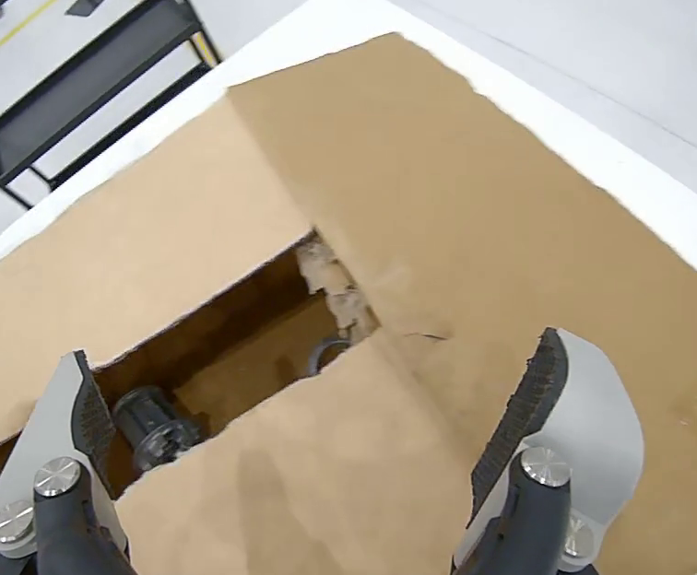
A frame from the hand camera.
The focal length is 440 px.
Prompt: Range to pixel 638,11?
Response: 1.28 m

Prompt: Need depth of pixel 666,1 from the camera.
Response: 1.26 m

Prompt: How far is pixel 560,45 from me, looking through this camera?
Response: 1.30 m

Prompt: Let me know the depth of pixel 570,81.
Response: 1.24 m

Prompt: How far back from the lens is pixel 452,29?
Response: 1.47 m

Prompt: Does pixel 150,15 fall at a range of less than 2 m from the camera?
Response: yes

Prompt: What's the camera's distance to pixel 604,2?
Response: 1.33 m

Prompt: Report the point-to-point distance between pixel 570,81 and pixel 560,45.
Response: 0.15 m

